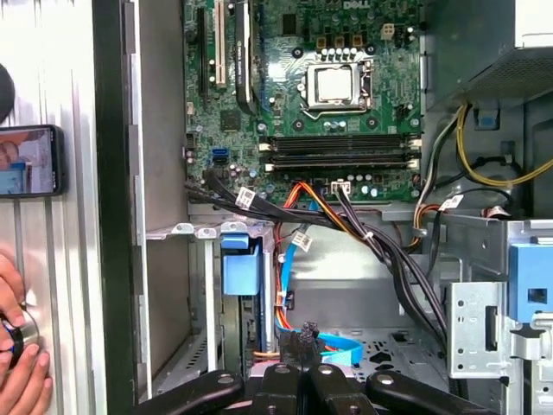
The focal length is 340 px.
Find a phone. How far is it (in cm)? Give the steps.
Pixel: (30, 159)
Opposite edges: (31, 125), (31, 196)
Size in pixels = 196 - 125 = 71 px
Real size ≈ 8.0 cm
Depth = focal length × real size / size in pixels = 340 × 8.0 / 71 = 38.3 cm
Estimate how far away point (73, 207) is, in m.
0.395
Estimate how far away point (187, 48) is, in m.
0.364
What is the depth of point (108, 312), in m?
0.214
